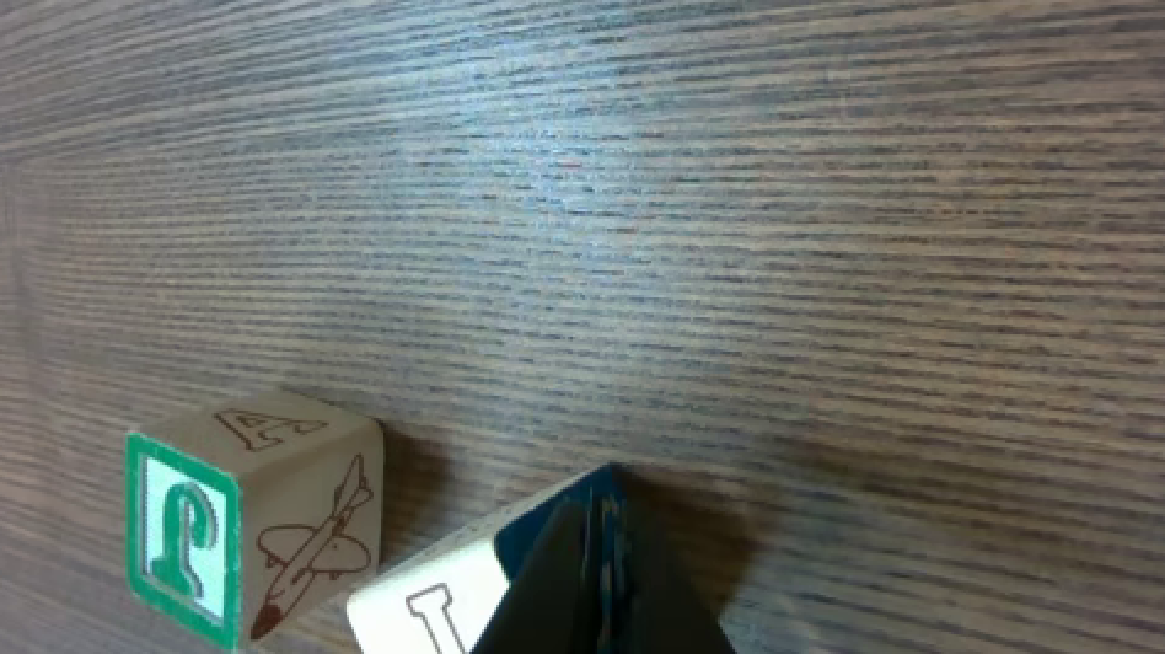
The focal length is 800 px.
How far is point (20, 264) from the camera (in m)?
0.203
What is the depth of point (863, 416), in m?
0.102
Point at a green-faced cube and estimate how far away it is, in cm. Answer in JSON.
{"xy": [254, 475], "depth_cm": 12.0}
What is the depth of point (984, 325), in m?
0.094
